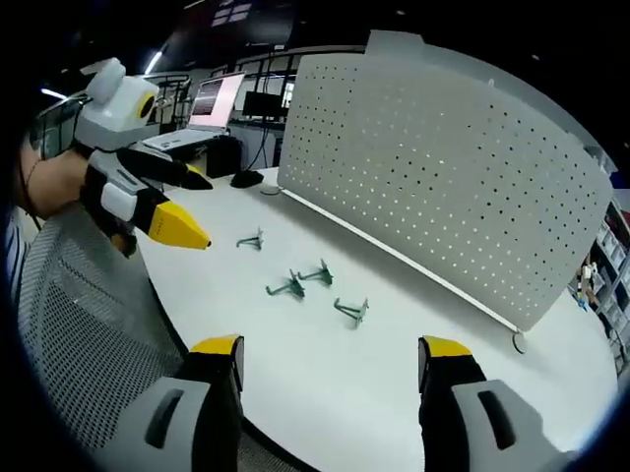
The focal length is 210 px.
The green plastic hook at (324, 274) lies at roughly 12.1 in from the camera.
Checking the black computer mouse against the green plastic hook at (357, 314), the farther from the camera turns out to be the black computer mouse.
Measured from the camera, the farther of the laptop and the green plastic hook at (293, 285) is the laptop.
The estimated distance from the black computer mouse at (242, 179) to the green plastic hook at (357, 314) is 18.2 in.
